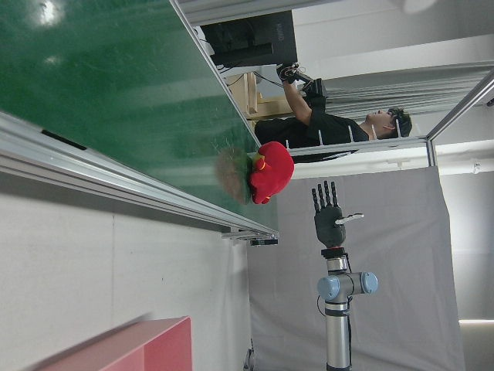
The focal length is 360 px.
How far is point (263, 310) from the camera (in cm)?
173.6
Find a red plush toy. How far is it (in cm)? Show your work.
Pixel: (261, 181)
Opposite edges: (253, 200), (284, 147)
Size in the image = √((284 − 253)² + (200 − 147)²) = 61 px
True size ≈ 16.7 cm
Distance from the camera = focal length × true size / size in the image = 360 × 16.7 / 61 = 98.6 cm
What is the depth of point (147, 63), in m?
0.384
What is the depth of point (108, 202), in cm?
64.4
